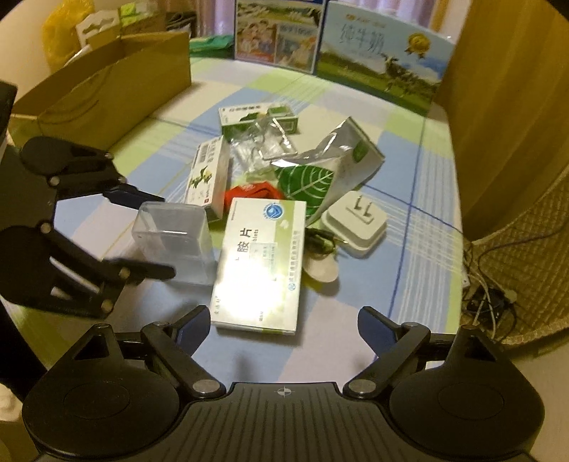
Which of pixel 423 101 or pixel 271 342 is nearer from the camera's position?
pixel 271 342

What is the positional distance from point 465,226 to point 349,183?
2.574ft

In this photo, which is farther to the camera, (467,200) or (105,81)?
(467,200)

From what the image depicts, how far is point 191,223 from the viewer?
0.185m

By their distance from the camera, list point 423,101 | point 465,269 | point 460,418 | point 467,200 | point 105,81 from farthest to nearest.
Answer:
point 467,200 → point 465,269 → point 423,101 → point 105,81 → point 460,418

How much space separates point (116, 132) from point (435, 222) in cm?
50.2

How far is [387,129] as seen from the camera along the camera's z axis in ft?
1.427

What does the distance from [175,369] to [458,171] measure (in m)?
0.886

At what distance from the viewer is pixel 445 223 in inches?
12.66

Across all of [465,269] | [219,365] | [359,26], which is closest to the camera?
[219,365]

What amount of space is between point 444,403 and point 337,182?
11.01 inches

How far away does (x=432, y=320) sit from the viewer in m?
0.244

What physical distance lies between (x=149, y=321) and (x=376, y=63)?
0.610 m

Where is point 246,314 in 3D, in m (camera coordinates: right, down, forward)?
(-0.028, 0.054, 0.205)

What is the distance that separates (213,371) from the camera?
0.663 ft

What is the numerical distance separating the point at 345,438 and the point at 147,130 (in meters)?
0.473

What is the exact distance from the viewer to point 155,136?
368 mm

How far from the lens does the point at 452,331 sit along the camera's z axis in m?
0.237

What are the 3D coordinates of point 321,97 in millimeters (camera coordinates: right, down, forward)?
(80, -300, 476)

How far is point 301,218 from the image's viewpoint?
23.9 cm

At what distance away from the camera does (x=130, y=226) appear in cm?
27.3

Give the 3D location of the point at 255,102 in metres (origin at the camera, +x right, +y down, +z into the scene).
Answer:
(-0.049, -0.267, 0.442)
